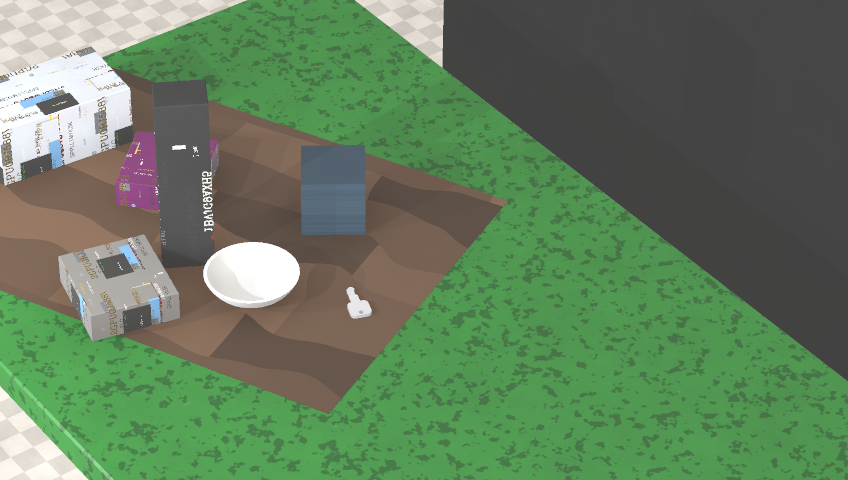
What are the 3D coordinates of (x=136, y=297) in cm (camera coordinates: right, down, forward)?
(-23.7, 4.7, 230.1)

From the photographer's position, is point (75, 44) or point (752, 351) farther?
point (75, 44)

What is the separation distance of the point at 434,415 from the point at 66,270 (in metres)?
0.340

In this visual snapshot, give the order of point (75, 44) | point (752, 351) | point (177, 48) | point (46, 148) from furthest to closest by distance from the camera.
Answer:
point (75, 44) → point (177, 48) → point (46, 148) → point (752, 351)

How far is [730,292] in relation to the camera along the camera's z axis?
236.1 centimetres

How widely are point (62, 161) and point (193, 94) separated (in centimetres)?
24.4

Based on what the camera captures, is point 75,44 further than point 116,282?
Yes

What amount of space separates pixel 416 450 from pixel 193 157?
315mm

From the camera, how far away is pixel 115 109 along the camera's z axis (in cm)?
248.2

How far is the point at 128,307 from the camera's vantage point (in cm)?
229.3

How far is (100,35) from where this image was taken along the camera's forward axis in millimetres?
4089

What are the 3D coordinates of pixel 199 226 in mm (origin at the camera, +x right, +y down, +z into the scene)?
(-189, -11, 2351)

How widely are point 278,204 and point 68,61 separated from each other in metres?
0.239

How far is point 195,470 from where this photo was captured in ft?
7.161

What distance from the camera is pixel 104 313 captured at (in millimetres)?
2286

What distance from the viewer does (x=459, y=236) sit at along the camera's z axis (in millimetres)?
2415

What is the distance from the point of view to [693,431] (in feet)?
7.302
